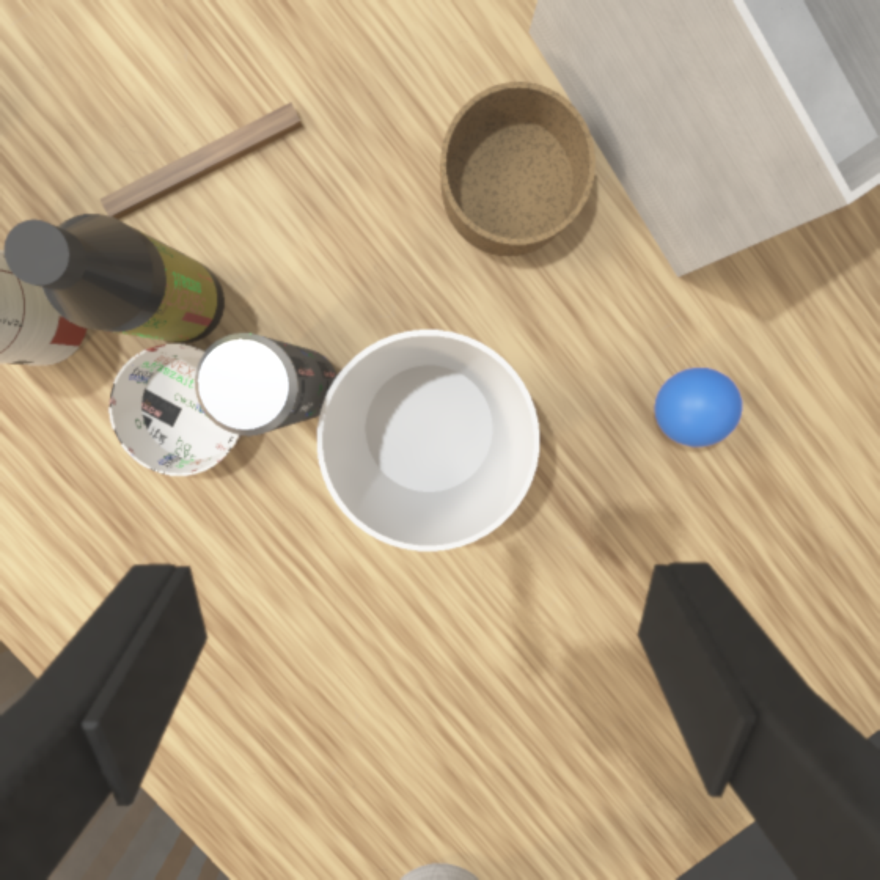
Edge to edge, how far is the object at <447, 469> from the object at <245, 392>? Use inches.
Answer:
0.3 inches
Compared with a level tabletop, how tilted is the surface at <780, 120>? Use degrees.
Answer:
90 degrees
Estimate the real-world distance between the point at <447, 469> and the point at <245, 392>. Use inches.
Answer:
7.0 inches
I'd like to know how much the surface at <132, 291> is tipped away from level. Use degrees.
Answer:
59 degrees
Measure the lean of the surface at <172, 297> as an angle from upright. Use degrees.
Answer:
0 degrees
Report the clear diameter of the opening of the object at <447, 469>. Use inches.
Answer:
4.9 inches
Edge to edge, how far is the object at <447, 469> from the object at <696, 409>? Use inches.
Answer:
4.1 inches
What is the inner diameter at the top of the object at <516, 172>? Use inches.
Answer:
3.7 inches
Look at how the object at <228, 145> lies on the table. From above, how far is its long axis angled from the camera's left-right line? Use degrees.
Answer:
26 degrees
